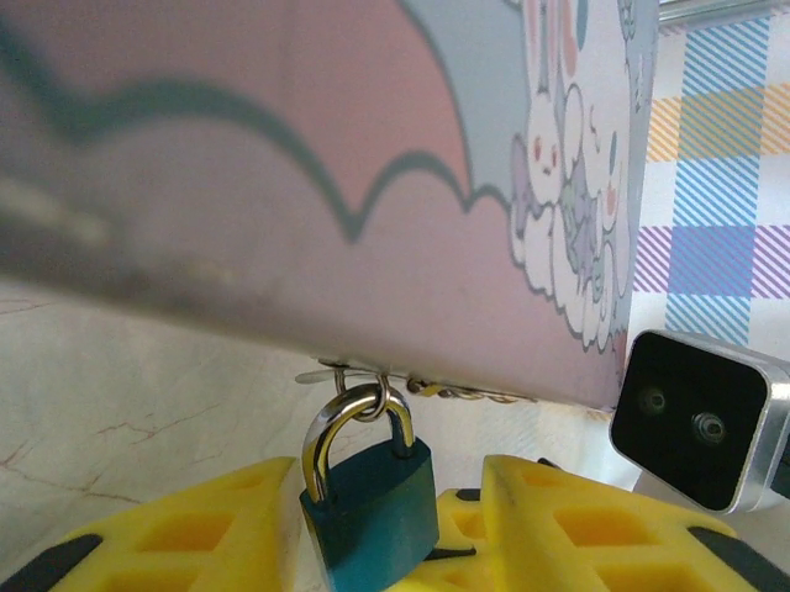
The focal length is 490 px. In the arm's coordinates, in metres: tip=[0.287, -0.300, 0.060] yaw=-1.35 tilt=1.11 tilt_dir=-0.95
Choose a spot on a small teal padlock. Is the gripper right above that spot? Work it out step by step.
Small teal padlock: pixel (370, 500)
Where the gripper would land: (234, 441)
Gap right in the image ≈ -0.012 m (as if seen from straight overhead; perspective puts the point's pixel right of the landing spot)
Gap up in the image ≈ 0.002 m
Image right, in the arm's axes = (cos(yaw), sin(yaw)) = (cos(-1.35), sin(-1.35)) = (0.219, -0.976)
Image up, in the arm's axes = (-sin(yaw), cos(yaw)) = (0.976, 0.219)
Move = gap right × image right + gap up × image up = -0.012 × (0.219, -0.976) + 0.002 × (0.976, 0.219) = (-0.001, 0.012) m
Target = tip + move = (0.287, -0.300) + (-0.001, 0.012) = (0.286, -0.288) m
Length of the move = √((-0.001)² + 0.012²) = 0.012 m
Lined up (within 0.02 m)? 0.012 < 0.02, so yes
